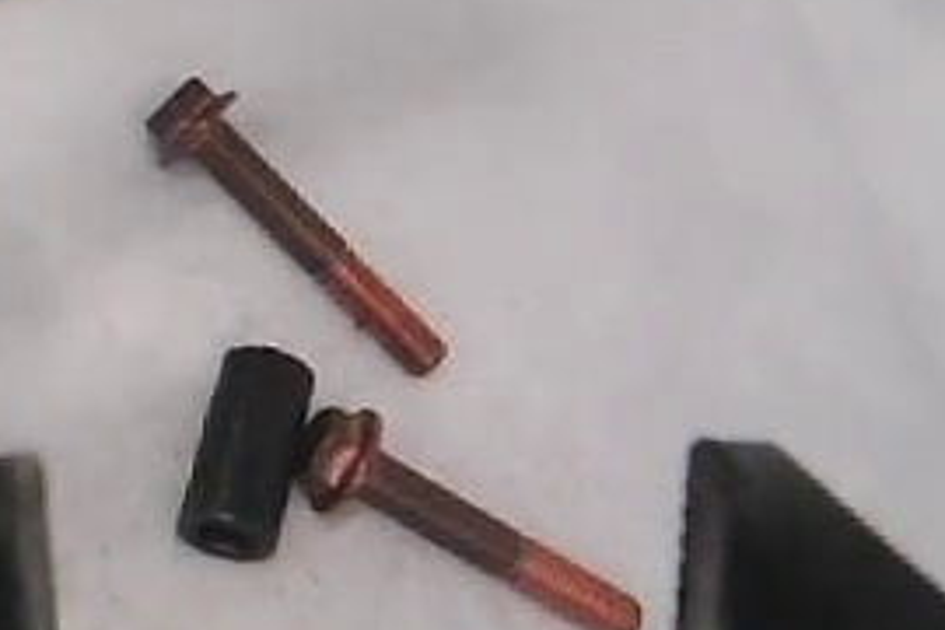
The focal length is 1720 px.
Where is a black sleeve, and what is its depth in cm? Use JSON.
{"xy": [243, 453], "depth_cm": 29.4}
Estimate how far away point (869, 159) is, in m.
0.416
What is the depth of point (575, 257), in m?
0.364
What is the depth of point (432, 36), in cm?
37.7
